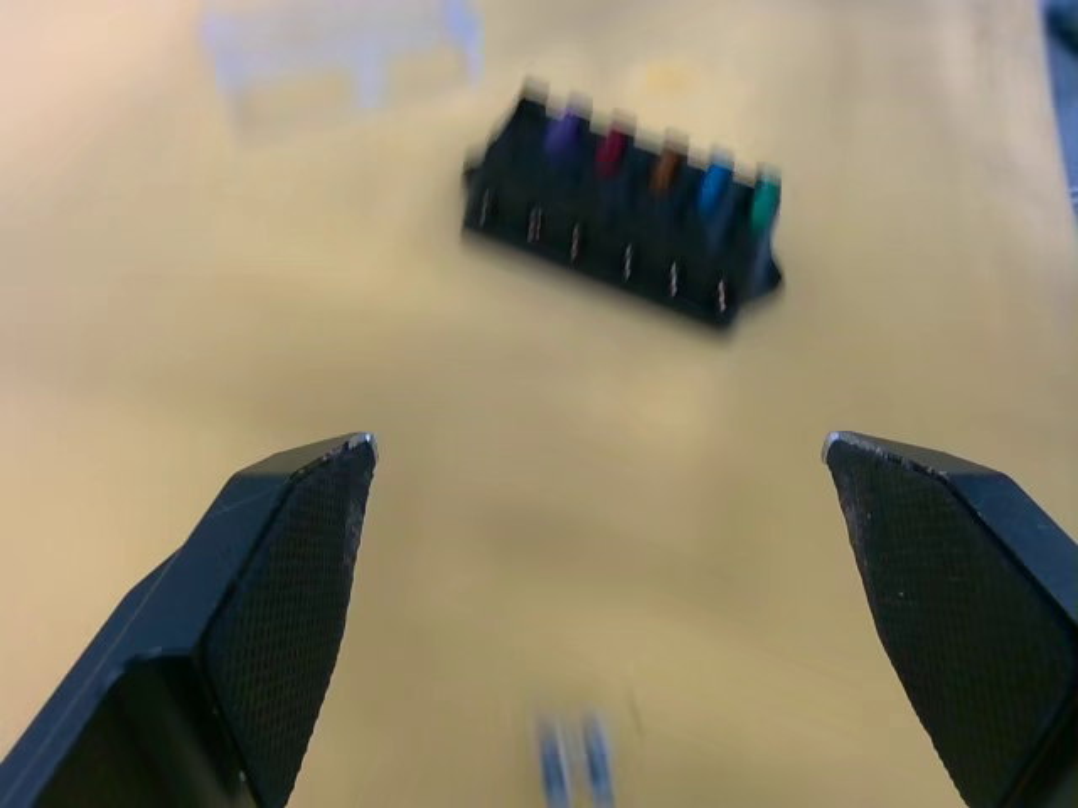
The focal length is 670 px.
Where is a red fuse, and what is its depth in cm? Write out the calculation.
Position in the image: (608, 155)
Edge pixels: (600, 176), (618, 132)
Apparent size = √((618 − 600)² + (176 − 132)²) = 48 px
Actual size ≈ 1.5 cm
Distance = focal length × actual size ÷ apparent size = 670 × 1.5 ÷ 48 = 20.9 cm
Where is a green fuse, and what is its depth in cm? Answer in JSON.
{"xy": [765, 197], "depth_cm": 20.7}
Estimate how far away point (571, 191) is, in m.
0.208
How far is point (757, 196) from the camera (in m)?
0.208
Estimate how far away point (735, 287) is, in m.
0.202
